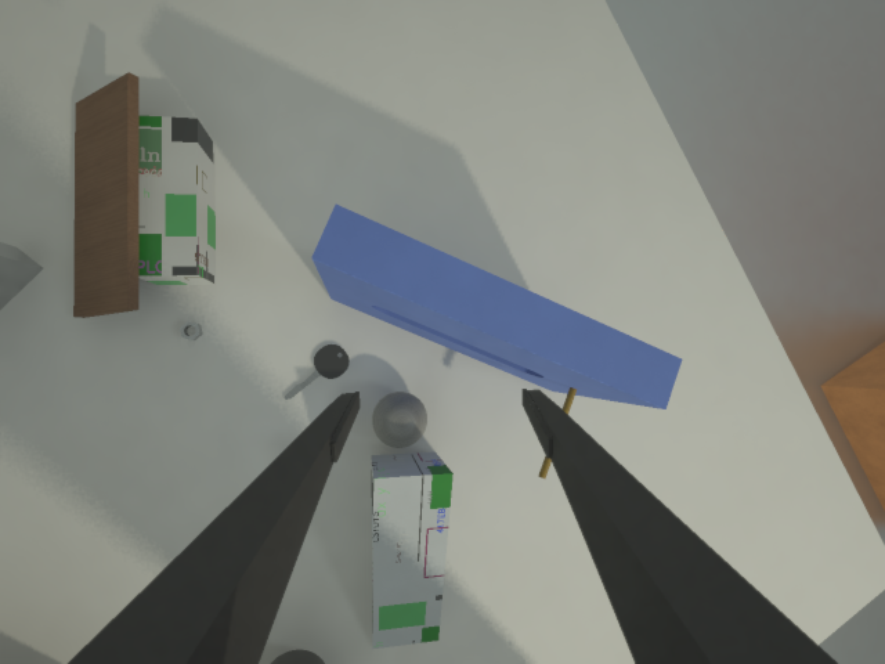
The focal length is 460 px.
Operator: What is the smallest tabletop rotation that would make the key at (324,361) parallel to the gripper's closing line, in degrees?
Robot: 29
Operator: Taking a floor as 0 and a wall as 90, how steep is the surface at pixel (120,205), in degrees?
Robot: 37
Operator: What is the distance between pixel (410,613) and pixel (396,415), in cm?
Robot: 15.6
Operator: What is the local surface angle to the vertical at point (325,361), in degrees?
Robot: 90
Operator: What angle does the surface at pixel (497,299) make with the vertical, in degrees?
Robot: 90
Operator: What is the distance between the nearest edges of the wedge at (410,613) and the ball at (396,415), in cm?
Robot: 0.9
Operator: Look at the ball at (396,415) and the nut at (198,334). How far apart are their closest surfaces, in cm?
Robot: 14.3
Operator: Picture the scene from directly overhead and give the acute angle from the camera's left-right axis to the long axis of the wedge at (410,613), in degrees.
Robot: 89
